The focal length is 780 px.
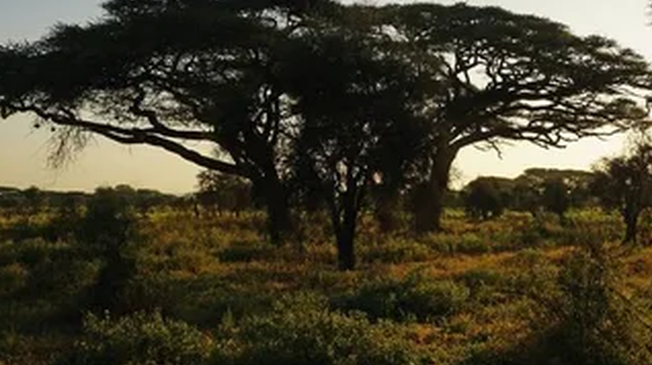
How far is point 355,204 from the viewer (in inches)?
863

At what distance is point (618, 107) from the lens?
116ft

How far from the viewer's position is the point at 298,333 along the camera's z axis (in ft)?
32.3

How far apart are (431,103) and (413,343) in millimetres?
13859

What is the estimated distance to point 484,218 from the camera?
48.3 m

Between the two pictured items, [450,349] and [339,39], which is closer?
[450,349]

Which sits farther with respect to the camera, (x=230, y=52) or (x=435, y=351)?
(x=230, y=52)

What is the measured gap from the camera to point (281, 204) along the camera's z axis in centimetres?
2588

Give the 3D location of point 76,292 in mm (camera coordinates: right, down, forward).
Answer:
(-4511, 1989, 15337)

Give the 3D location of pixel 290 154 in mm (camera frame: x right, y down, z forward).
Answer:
(-979, -798, 22497)

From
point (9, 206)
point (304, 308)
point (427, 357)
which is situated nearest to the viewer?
point (427, 357)

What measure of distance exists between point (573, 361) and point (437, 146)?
1638 centimetres

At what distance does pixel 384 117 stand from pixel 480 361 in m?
12.9

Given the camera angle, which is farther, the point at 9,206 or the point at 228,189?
the point at 9,206

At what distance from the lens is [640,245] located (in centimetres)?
2835

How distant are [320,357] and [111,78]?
874 inches

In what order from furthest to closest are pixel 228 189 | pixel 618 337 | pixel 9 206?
pixel 9 206 → pixel 228 189 → pixel 618 337

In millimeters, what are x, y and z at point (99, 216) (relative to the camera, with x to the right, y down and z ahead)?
(-4604, 668, 17030)

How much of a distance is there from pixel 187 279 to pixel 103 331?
314 inches

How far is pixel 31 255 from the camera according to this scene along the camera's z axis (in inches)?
899

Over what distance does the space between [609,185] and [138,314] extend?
25444 mm

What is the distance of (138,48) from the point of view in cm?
2726

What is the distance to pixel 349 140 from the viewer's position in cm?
2119
